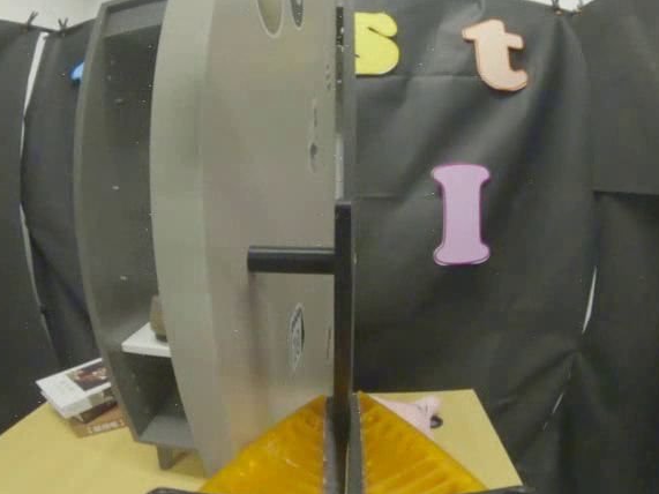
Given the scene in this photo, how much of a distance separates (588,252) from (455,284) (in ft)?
1.471

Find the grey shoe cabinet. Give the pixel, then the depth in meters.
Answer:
(115, 211), 0.534 meters

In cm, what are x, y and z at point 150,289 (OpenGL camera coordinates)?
(-33.3, -8.7, -64.5)

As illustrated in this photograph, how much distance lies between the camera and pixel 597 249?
3.066 feet

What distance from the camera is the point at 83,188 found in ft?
1.474

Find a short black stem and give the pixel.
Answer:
[290,260]

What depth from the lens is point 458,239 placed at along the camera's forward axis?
1.000 m

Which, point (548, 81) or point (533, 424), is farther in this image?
point (533, 424)

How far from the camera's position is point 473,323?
105.9 centimetres

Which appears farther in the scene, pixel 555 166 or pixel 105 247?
pixel 555 166

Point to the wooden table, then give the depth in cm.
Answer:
(69, 478), 47.7 cm

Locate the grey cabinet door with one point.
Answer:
[231,179]

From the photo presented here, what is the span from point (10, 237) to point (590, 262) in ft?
6.047

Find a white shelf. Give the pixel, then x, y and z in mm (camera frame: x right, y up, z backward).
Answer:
(144, 341), at (-299, -171, -542)

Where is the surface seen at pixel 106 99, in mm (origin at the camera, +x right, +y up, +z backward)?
(-344, 265, -471)

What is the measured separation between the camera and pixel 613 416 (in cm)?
74.1

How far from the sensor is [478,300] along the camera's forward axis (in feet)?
3.424

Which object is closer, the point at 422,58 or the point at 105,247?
the point at 105,247

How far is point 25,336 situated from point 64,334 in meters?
0.149

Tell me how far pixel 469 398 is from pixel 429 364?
21.9 centimetres

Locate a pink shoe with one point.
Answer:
(421, 408)

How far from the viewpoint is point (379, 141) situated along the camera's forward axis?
987 mm

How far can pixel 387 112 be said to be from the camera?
0.975m
